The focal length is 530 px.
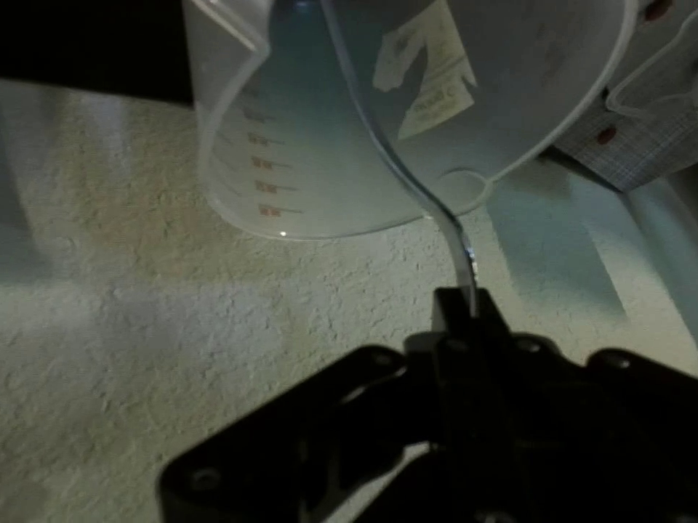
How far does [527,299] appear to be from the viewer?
0.383 meters

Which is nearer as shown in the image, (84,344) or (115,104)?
(84,344)

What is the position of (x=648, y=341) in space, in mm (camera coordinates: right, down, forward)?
(259, 69, 455)

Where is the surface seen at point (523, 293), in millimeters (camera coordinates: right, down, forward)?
(127, 23, 384)

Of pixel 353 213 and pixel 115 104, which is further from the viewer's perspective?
pixel 115 104

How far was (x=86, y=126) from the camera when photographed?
0.250 meters

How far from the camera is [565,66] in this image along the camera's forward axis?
6.93 inches

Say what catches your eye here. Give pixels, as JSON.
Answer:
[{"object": "thin metal fork", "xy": [394, 156]}]

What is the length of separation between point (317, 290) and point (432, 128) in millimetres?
107

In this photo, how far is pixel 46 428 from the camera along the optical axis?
18.8cm

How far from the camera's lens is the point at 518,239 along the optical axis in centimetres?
41.3

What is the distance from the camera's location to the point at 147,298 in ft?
0.750

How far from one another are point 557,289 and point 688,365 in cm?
17.8

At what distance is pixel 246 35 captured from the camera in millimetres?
107

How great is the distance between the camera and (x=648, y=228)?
0.568 metres

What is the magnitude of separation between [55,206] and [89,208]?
0.042 ft

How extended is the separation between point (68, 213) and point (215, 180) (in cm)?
10.7

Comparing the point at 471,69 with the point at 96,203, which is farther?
the point at 96,203
